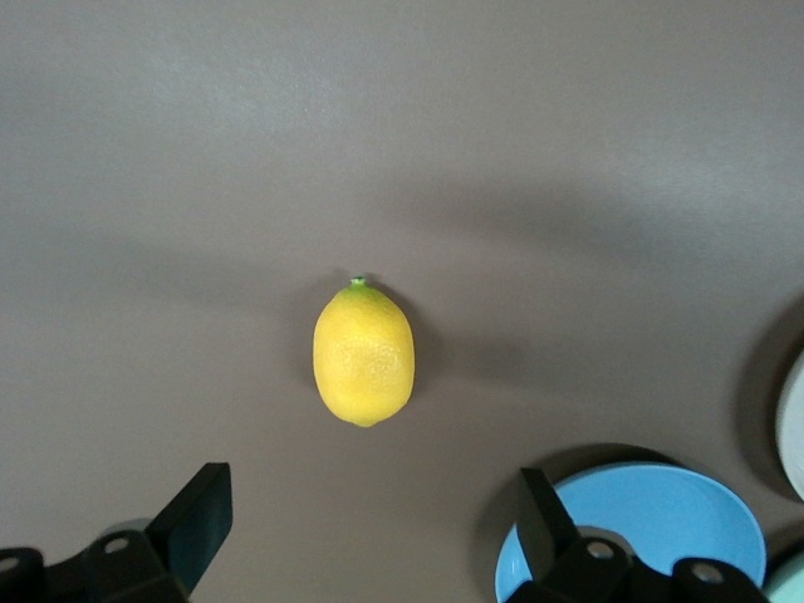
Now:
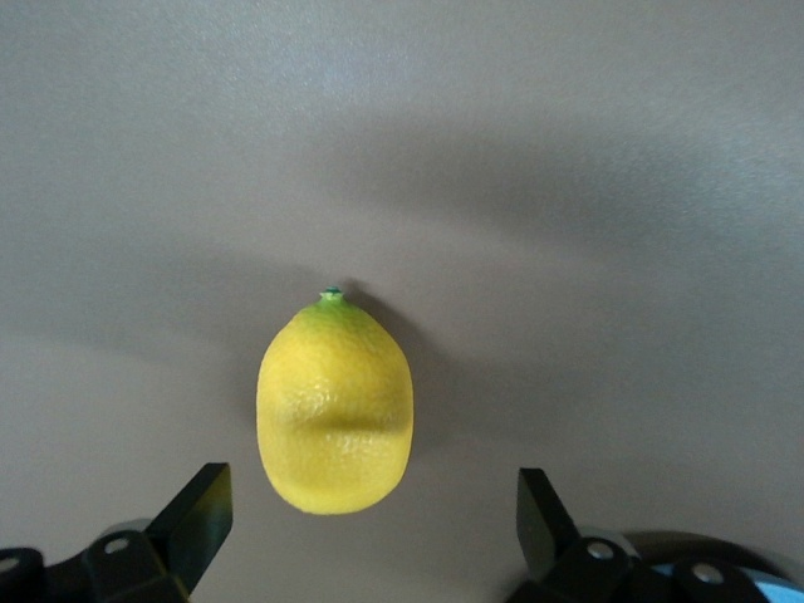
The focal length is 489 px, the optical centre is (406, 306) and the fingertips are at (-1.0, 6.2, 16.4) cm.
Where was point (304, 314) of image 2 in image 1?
[342, 292]
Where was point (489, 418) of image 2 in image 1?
[469, 365]
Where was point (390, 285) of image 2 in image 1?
[397, 277]
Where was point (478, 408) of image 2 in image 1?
[461, 358]
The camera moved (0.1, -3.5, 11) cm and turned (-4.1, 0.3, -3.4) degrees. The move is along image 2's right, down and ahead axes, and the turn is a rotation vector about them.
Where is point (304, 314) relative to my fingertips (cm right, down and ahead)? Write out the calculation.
In image 1: (342, 292)
Lens distortion: small
Without the rotation = (342, 292) rotated by (4.1, -0.3, 3.4) degrees = (341, 253)
Parallax in y = 253 - 314 = -61 px
Pixels from centre = 253 - 306 = -53 px
Depth = (focal length × move down - pixels from centre × move ahead) / parallax = (489 × (-3.5) - (-53) × 11) / (-61) = (-1711.5 - (-583)) / (-61) = -1128.5 / (-61) = 18.5 cm
Right of the camera = (x - centre x) × depth / focal length = (304 - 406) × 18.5 / 489 = -3.9 cm
Down from the camera = (y - centre y) × depth / focal length = (314 - 306) × 18.5 / 489 = 0.3 cm
Offset = (right, down, depth) - fingertips = (-3.9, 0.3, 18.5) - (-1.0, 6.2, 16.4) = (-2.9, -5.9, 2.1) cm
Between the fingers? no
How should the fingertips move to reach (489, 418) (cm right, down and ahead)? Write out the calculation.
In image 1: (469, 365)
Lens distortion: small
Without the rotation = (469, 365) rotated by (4.1, -0.3, 3.4) degrees = (463, 333)
Parallax in y = 333 - 418 = -85 px
Pixels from centre = 333 - 306 = 27 px
Depth = (focal length × move down - pixels from centre × move ahead) / parallax = (489 × (-3.5) - 27 × 11) / (-85) = (-1711.5 - 297) / (-85) = -2008.5 / (-85) = 23.6 cm
Right of the camera = (x - centre x) × depth / focal length = (489 - 406) × 23.6 / 489 = 4.0 cm
Down from the camera = (y - centre y) × depth / focal length = (418 - 306) × 23.6 / 489 = 5.4 cm
Offset = (right, down, depth) - fingertips = (4.0, 5.4, 23.6) - (-1.0, 6.2, 16.4) = (5.0, -0.8, 7.2) cm
Between the fingers? no
